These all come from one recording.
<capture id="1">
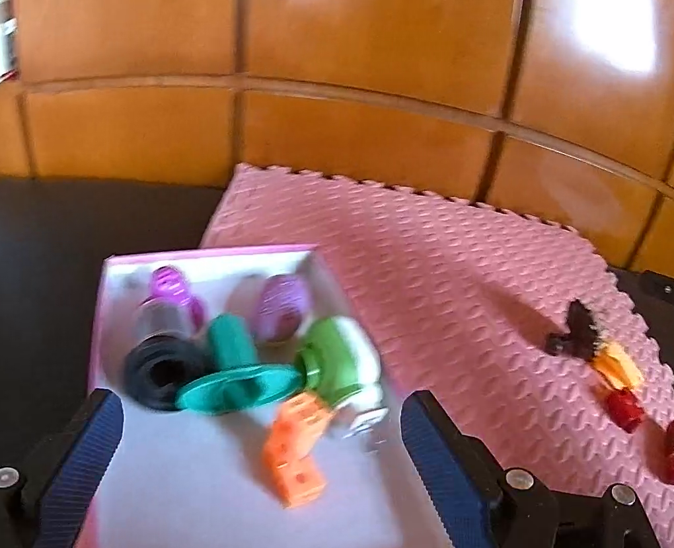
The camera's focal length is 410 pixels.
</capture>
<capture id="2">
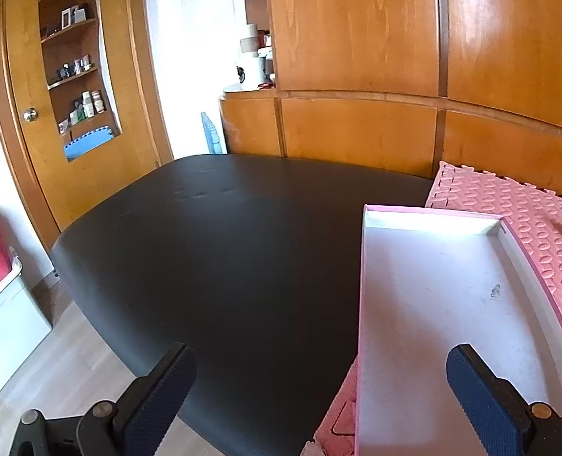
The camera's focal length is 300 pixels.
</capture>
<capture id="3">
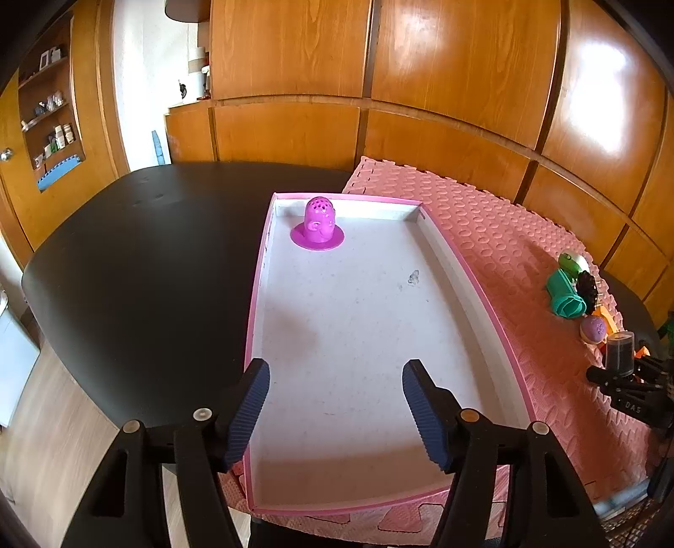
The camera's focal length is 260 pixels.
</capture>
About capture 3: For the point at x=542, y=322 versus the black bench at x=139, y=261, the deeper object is the black bench at x=139, y=261.
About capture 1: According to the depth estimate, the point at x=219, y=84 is 0.510 m from the camera.
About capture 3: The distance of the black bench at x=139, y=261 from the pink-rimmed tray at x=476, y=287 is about 0.420 m.
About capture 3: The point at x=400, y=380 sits 0.176 m from the camera.
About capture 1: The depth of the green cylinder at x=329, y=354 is 0.245 m.
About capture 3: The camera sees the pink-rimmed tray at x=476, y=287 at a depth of 0.214 m.
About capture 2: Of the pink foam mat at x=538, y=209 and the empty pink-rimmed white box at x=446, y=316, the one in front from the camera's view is the empty pink-rimmed white box.
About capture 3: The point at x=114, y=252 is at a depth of 0.309 m.
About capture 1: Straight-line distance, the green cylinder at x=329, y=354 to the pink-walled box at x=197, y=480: 0.110 m.
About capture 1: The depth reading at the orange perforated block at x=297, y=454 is 0.204 m.
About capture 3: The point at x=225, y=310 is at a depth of 0.240 m.
